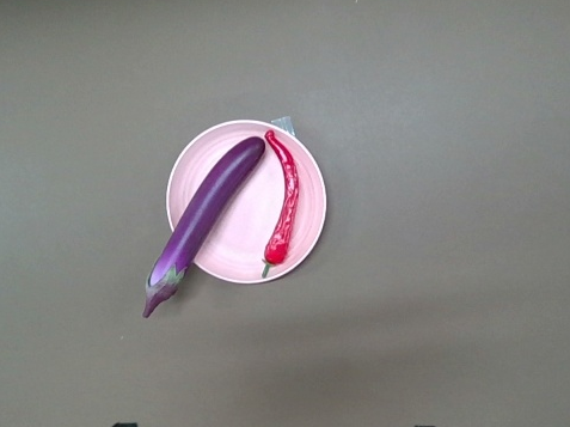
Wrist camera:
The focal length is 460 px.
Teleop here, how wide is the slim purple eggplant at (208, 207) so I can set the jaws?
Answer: 3.6 cm
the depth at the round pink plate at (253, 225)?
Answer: 58.4 cm
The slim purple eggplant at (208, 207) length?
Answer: 23.2 cm
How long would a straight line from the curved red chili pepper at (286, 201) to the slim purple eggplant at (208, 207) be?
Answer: 9.3 cm
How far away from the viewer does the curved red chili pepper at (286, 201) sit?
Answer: 56.5 cm
